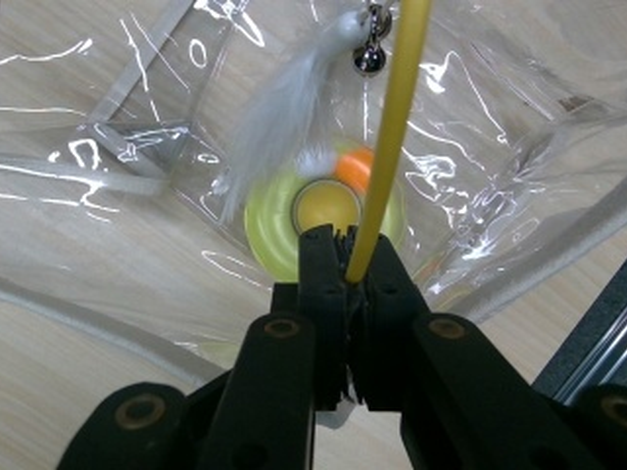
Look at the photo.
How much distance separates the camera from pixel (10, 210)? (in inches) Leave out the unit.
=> 10.2
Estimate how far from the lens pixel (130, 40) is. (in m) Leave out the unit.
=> 0.254
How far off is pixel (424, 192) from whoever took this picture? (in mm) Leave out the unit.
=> 283
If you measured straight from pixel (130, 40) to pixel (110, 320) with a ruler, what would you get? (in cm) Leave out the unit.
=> 17.6
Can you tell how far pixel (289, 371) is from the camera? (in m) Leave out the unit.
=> 0.063
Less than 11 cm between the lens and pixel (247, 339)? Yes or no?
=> Yes.
